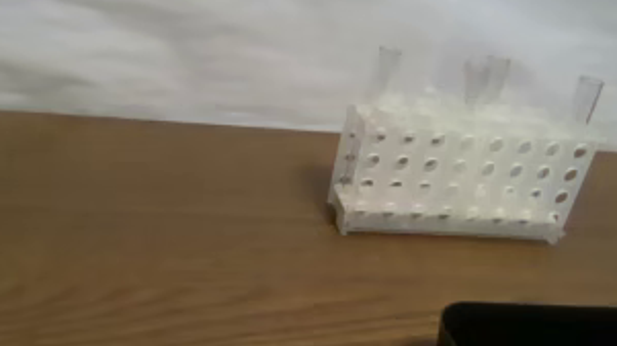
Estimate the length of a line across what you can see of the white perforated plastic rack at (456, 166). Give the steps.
Physical size ≈ 18.1 cm
Edge pixels: (341, 141), (593, 154)
Size in the image = √((593 - 341)² + (154 - 141)²) = 252 px
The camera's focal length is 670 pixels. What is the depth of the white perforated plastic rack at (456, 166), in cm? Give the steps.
Depth = focal length · physical size / size in the image = 670 · 18.1 / 252 = 48.1 cm
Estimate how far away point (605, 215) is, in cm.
56.9
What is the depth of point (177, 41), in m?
0.597
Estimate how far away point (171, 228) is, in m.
0.471
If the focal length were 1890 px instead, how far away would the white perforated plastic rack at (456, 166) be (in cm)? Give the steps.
Depth = focal length · physical size / size in the image = 1890 · 18.1 / 252 = 135.8 cm
